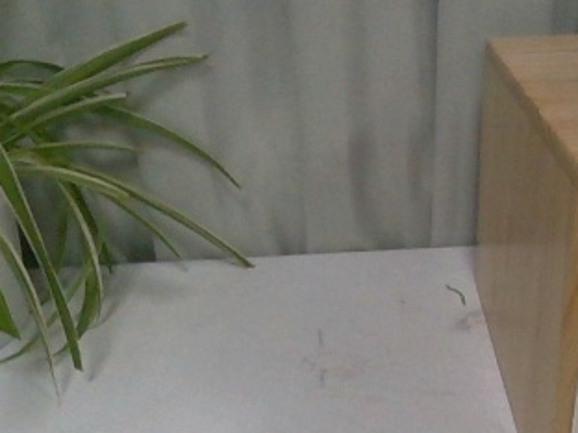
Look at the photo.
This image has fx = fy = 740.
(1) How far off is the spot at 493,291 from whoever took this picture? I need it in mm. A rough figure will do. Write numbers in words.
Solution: Five hundred forty-seven millimetres.
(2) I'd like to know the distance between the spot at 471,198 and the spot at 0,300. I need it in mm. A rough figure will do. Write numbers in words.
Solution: Four hundred five millimetres.
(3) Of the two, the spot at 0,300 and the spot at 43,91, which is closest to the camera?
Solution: The spot at 0,300.
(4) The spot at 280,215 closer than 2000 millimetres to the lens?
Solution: Yes.
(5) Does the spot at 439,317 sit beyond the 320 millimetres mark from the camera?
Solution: Yes.
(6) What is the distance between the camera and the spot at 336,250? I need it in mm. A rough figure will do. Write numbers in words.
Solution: Seven hundred twenty millimetres.
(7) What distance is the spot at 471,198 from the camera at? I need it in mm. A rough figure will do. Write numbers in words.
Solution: Six hundred eighty-two millimetres.
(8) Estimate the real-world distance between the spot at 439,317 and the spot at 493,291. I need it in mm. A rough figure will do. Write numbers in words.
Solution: Seventy millimetres.
